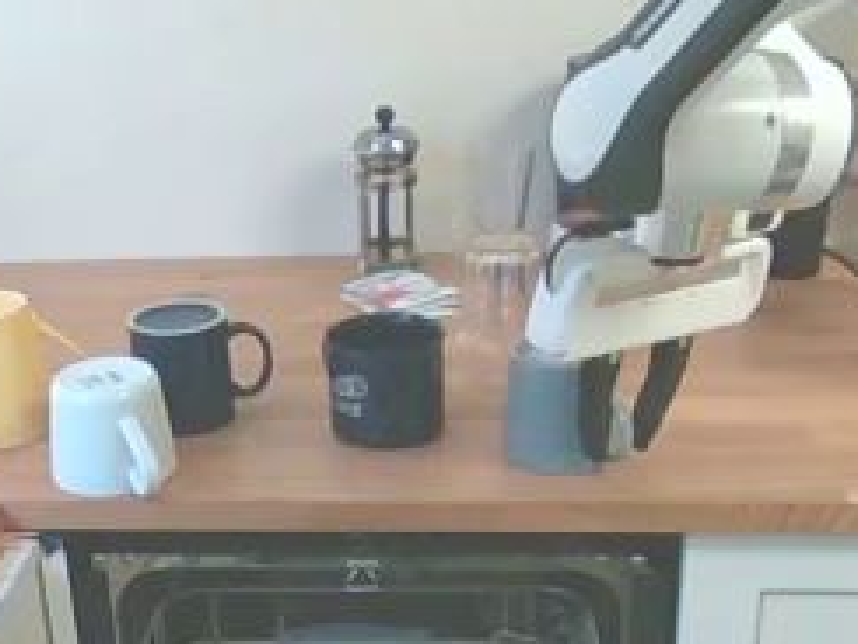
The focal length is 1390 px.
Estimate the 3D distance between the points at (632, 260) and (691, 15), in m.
0.24
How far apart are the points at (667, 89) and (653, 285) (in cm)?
24.1
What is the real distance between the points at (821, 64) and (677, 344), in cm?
25.0
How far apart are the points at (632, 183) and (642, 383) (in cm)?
28.0
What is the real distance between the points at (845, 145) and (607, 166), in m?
0.14
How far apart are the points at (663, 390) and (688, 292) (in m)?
0.08
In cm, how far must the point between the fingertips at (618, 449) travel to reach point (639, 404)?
3.7
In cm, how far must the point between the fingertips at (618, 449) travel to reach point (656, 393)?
5.2
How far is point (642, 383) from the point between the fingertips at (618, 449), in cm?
5.3
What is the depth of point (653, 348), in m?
1.02
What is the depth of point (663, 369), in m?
1.02
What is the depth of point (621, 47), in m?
0.78
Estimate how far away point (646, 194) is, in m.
0.80
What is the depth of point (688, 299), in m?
0.98
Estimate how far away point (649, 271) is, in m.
0.95
